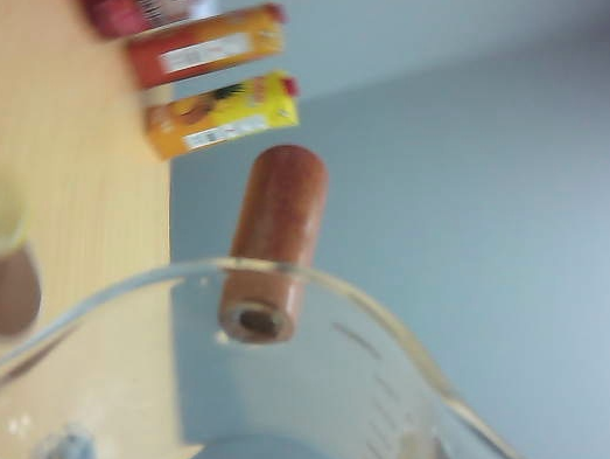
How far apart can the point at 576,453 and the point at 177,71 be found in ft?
4.41

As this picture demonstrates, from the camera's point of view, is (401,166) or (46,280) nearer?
(46,280)

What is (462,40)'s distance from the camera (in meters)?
2.31

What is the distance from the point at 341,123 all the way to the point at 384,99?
0.715ft

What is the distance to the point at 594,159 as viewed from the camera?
1886 mm

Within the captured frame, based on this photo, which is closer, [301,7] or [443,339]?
[443,339]

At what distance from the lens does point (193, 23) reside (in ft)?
2.68

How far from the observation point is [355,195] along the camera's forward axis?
2.04m

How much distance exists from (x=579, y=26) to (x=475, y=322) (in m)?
1.50

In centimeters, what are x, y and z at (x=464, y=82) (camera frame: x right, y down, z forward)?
(67.8, -62.3, 227.6)

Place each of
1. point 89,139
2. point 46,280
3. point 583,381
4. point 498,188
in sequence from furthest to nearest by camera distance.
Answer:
point 498,188 > point 583,381 > point 89,139 > point 46,280

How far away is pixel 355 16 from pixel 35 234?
1.94 m

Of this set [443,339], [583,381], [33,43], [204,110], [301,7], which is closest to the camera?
[33,43]

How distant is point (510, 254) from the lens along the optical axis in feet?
5.71

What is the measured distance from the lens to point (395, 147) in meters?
2.14

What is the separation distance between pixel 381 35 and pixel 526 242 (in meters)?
1.07

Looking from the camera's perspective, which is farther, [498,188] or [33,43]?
[498,188]

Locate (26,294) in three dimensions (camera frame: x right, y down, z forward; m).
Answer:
(-0.178, 0.042, 0.338)

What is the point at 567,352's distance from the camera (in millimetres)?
1521

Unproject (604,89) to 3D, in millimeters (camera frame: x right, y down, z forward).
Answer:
(1150, -537, 2069)

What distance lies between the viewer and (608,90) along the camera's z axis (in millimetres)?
2059

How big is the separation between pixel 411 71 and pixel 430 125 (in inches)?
14.31

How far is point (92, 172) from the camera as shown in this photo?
0.64m
